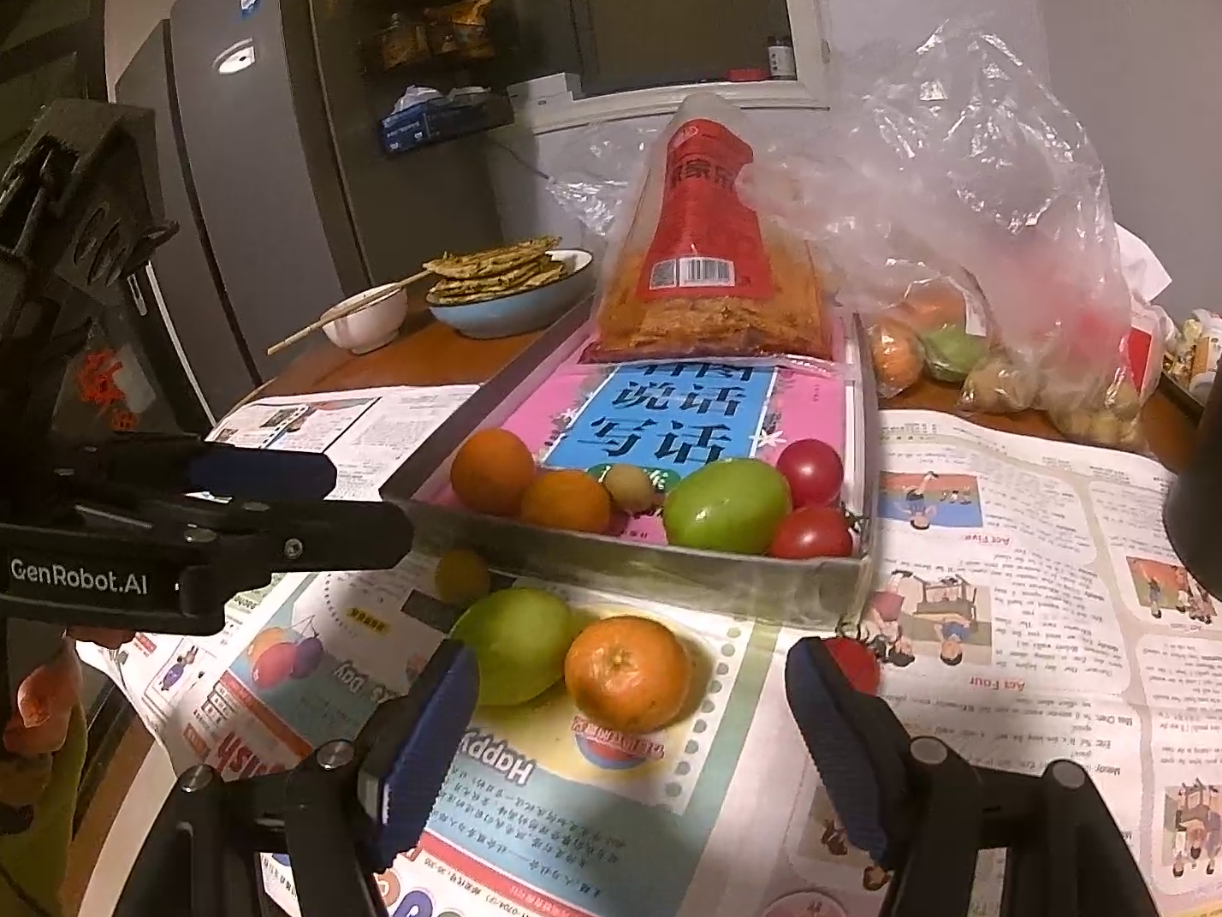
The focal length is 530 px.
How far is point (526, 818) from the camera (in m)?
0.15
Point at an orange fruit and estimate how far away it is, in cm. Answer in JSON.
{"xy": [629, 676], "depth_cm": 15.8}
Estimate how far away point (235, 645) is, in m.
0.22
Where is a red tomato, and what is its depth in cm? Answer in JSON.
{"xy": [814, 471], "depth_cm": 22.0}
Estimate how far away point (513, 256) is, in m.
0.48
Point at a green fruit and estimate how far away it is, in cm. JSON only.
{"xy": [733, 502], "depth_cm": 18.8}
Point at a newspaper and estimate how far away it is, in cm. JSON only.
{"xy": [681, 873], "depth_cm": 13.3}
